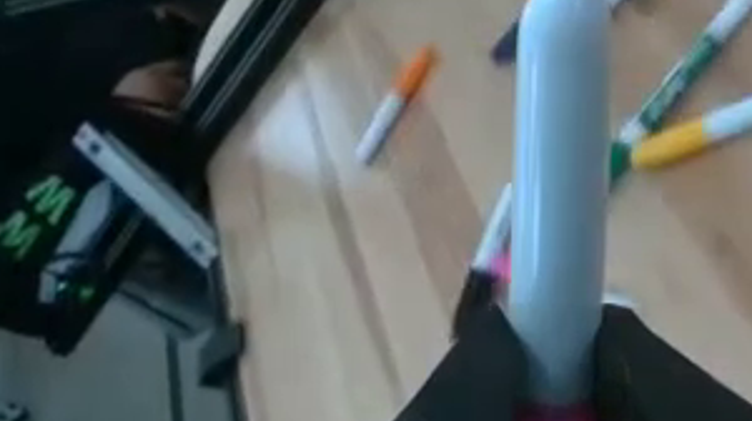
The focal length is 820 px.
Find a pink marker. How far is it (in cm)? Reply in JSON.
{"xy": [562, 109], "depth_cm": 8.7}
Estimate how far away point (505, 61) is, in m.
0.46
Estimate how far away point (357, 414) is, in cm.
45.9
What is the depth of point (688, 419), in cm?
7.3
